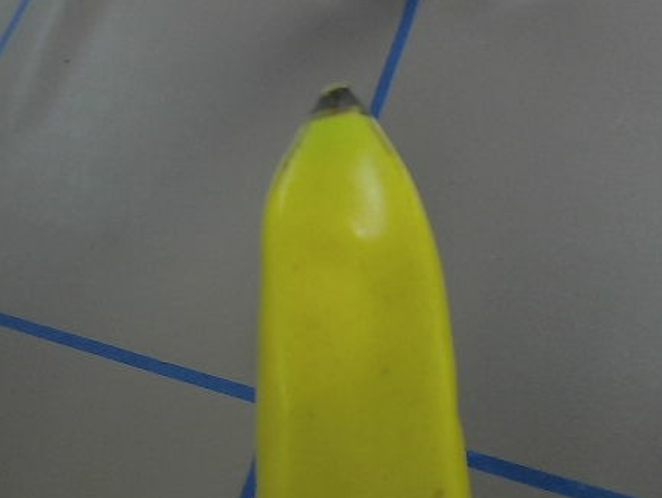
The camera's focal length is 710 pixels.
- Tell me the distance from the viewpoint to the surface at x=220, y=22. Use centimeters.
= 67.1
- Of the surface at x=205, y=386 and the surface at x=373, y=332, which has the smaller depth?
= surface at x=373, y=332
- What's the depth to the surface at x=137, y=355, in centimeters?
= 52.5
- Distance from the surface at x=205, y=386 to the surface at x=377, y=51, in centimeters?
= 30.9
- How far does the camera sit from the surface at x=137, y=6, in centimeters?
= 71.4
